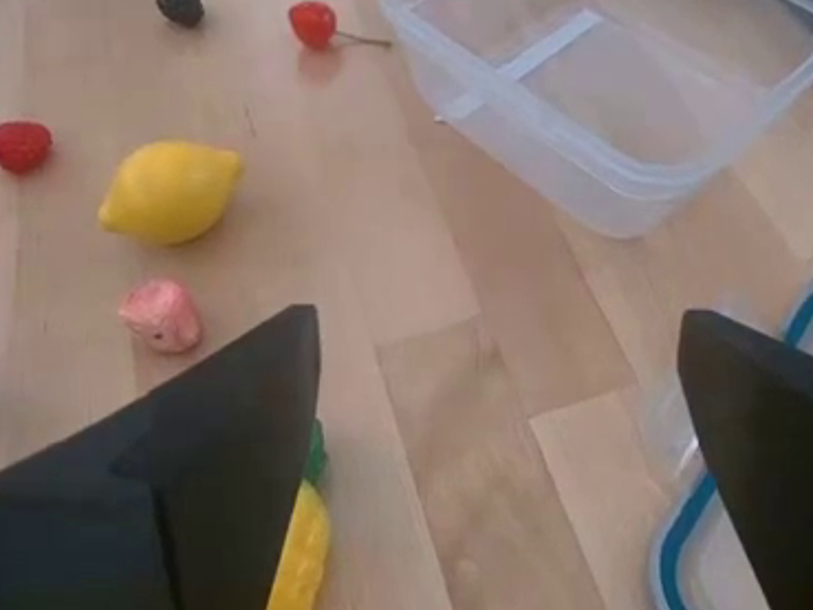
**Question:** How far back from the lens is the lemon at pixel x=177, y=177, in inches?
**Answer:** Approximately 11.6 inches.

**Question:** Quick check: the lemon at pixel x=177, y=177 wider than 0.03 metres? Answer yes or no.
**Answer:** yes

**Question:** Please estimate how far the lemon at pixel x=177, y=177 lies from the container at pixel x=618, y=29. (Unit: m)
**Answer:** Estimated: 0.255 metres.

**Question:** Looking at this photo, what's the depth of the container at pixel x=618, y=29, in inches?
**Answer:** Approximately 16.0 inches.

